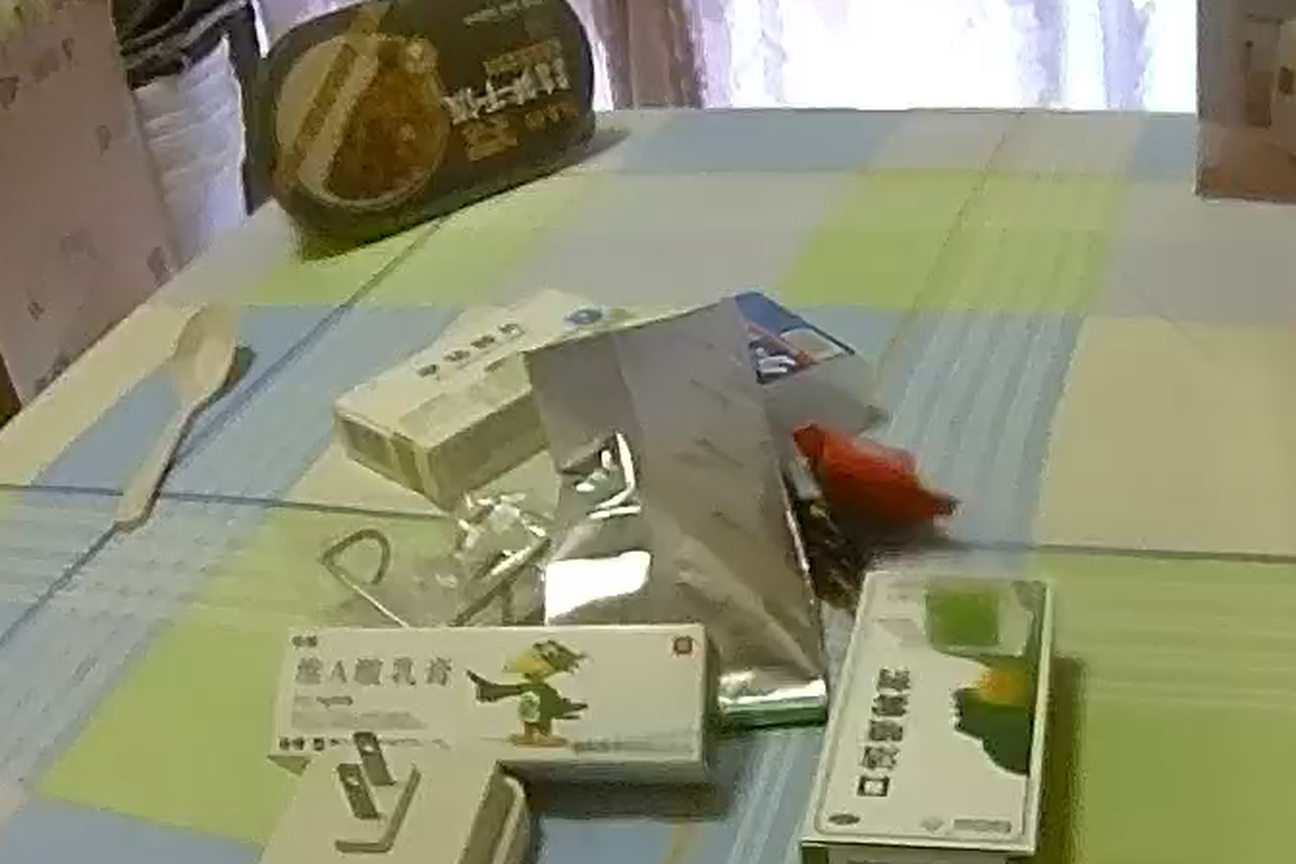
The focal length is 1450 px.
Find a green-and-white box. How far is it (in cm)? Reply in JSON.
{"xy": [938, 735], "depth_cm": 36.5}
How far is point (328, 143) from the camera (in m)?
0.727
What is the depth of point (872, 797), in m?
0.348
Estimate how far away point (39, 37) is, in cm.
126.4
